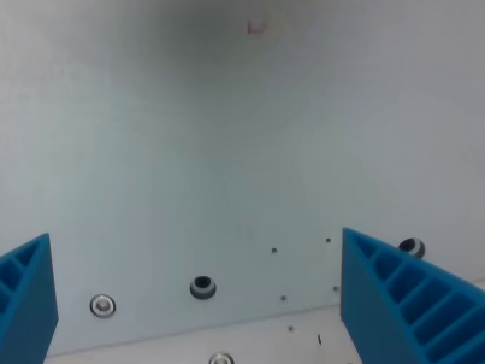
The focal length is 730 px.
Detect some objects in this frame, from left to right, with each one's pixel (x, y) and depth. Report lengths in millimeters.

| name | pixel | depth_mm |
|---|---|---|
| metal grommet | [101, 305] | 498 |
| metal grommet | [201, 288] | 493 |
| metal grommet | [413, 246] | 482 |

